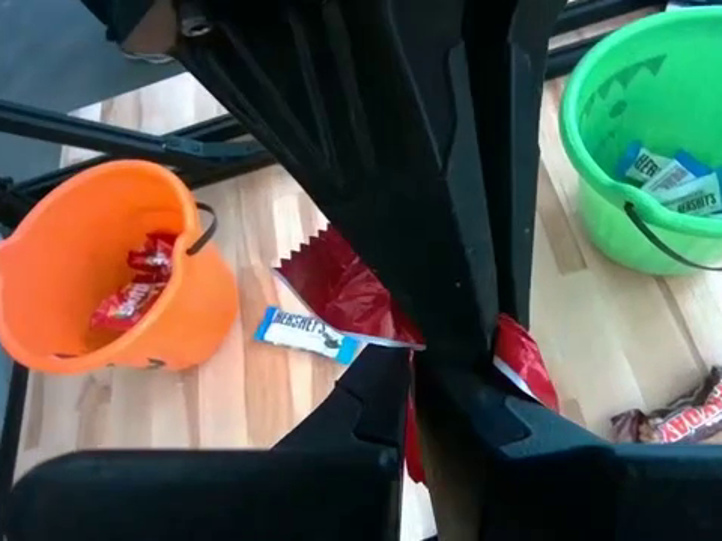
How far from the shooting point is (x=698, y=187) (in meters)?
0.351

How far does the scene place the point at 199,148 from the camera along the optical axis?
0.501 m

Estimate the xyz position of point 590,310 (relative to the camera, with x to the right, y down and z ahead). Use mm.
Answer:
(181, 31, 381)

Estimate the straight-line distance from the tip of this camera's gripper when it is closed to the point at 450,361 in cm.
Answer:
2.4

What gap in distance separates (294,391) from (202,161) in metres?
0.253

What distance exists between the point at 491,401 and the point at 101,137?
0.490 m

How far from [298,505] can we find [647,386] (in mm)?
384

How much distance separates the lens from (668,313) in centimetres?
36.5

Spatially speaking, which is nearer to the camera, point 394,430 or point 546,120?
point 394,430

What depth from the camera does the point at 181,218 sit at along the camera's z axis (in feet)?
1.396

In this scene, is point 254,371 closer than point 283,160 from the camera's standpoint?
No

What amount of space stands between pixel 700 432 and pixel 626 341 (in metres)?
0.077

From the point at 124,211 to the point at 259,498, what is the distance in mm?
443

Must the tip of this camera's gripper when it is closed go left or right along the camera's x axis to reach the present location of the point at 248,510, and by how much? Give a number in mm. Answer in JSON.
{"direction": "left", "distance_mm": 21}

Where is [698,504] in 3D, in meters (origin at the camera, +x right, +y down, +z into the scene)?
(0.025, 0.017, 0.036)

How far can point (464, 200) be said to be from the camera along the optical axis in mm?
72

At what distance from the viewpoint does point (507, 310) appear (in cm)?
8.5

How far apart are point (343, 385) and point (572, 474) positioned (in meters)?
0.041

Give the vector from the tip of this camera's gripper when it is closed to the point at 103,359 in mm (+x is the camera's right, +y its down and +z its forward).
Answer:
(-180, 40, 210)

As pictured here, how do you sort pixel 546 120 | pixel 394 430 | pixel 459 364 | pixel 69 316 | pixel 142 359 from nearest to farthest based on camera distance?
1. pixel 394 430
2. pixel 459 364
3. pixel 142 359
4. pixel 69 316
5. pixel 546 120

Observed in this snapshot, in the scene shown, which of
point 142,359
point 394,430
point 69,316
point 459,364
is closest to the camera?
point 394,430

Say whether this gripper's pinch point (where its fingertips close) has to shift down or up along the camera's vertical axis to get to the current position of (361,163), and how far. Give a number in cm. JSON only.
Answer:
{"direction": "up", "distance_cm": 3.5}

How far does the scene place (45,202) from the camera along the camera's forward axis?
39.6 cm

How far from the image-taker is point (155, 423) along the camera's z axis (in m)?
0.437

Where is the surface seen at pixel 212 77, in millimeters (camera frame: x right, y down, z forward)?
(-23, -31, 78)

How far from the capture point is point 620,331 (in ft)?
1.210

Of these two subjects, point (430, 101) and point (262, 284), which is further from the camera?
point (262, 284)
